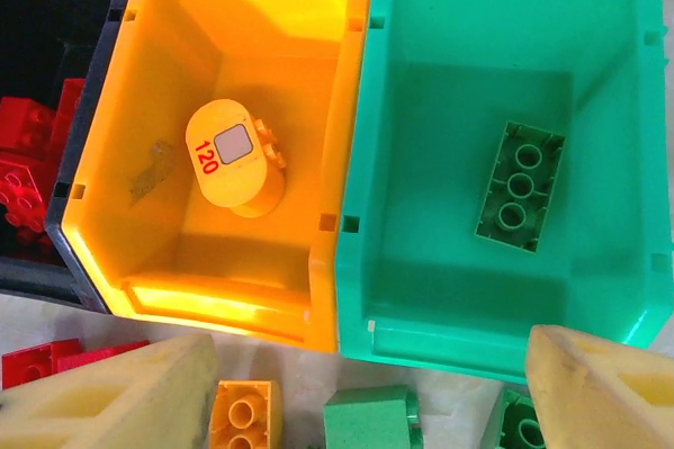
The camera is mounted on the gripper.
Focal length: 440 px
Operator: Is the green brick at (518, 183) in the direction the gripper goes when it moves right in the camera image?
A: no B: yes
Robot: B
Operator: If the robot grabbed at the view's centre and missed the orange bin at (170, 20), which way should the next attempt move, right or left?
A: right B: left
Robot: B
